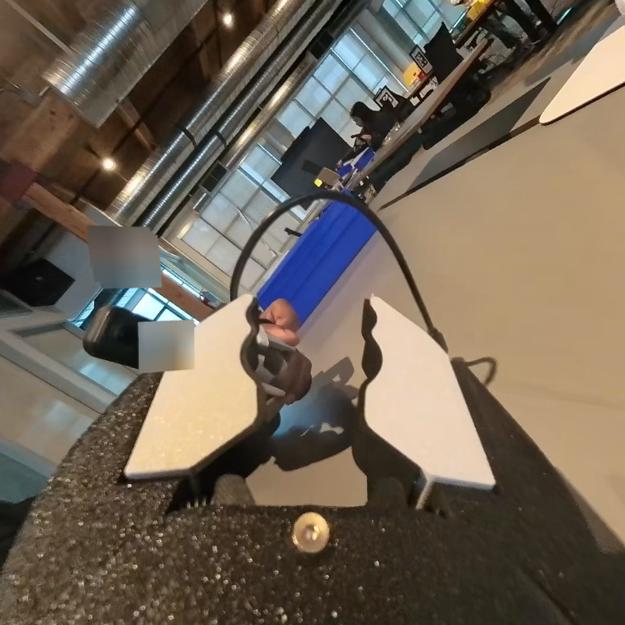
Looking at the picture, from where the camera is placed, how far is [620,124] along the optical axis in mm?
223

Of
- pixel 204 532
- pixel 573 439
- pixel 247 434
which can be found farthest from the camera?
pixel 573 439

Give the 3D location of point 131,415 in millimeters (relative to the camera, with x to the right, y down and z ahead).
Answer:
(-42, 24, 70)

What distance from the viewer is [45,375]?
9.113ft

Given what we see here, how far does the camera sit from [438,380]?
0.082 meters

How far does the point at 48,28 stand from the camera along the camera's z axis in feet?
7.748

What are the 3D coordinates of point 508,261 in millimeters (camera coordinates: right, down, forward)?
(141, -36, 223)

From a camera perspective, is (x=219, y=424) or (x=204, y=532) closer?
(x=204, y=532)

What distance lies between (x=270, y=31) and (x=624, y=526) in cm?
614.1

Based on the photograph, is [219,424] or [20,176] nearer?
[219,424]

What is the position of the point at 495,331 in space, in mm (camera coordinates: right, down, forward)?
(112, 12, 190)

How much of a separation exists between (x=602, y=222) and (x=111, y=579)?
253 millimetres

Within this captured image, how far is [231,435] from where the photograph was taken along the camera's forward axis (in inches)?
2.63

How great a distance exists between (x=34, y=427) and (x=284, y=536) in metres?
3.152

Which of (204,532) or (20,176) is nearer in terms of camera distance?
(204,532)

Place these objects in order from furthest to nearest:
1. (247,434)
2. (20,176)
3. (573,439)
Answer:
1. (20,176)
2. (573,439)
3. (247,434)

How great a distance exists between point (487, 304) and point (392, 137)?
3463mm

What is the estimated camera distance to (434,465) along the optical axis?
6.2 cm

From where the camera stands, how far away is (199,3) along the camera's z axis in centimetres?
251.6

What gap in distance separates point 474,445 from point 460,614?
0.032 metres

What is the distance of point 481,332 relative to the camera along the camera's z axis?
19.9cm

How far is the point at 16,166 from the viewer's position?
2.598 m
